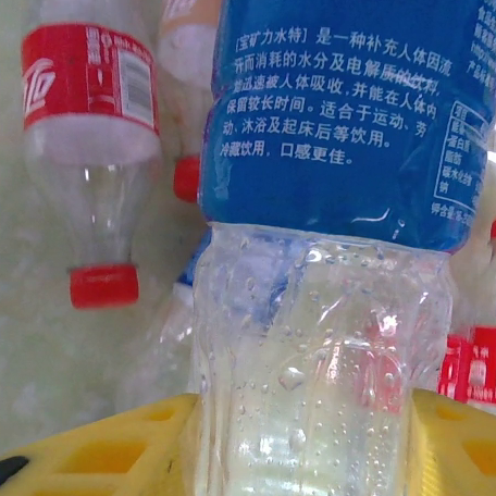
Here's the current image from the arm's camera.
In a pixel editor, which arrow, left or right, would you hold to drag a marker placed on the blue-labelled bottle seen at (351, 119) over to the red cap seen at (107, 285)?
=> Left
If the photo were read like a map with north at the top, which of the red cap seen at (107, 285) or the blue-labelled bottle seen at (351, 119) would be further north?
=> The blue-labelled bottle
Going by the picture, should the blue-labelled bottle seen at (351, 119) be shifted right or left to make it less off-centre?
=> Left
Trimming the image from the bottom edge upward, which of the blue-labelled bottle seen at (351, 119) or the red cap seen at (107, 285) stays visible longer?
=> The blue-labelled bottle
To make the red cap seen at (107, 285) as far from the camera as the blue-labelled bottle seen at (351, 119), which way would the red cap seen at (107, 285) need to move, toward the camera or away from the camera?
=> Toward the camera
